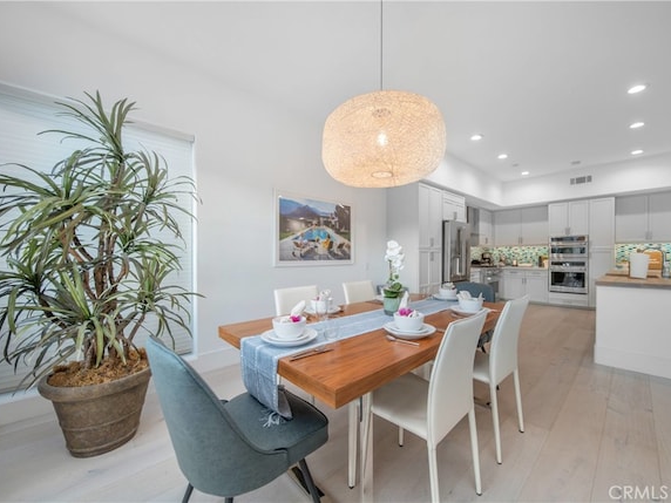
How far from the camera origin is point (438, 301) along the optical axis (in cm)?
239

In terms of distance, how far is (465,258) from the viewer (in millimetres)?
4974

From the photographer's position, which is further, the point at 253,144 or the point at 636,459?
the point at 253,144

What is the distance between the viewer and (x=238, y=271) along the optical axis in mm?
2922

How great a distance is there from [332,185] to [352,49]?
5.39 feet

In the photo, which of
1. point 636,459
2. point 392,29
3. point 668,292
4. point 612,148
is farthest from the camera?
point 612,148

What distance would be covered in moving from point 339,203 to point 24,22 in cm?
300

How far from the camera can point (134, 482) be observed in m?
1.47

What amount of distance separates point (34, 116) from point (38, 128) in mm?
83

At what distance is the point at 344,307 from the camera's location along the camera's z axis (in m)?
2.19

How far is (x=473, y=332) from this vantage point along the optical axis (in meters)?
1.26

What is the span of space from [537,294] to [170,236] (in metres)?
7.02

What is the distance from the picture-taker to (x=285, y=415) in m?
1.23

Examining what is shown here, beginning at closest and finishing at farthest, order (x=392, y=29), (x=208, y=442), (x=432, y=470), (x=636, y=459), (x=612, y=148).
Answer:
1. (x=208, y=442)
2. (x=432, y=470)
3. (x=636, y=459)
4. (x=392, y=29)
5. (x=612, y=148)

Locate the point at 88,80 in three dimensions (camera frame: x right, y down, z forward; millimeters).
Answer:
(-1889, -1315, 2166)

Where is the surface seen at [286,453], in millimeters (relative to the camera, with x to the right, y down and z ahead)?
(-180, 755, 1035)

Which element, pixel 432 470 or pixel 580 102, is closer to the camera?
pixel 432 470

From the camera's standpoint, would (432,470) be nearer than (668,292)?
Yes

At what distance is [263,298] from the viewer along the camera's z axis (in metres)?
3.10

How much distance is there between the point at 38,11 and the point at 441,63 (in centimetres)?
305

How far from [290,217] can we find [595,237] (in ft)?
19.8

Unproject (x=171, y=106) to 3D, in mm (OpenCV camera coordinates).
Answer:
(-1471, -1314, 2524)

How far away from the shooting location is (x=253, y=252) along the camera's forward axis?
303 centimetres
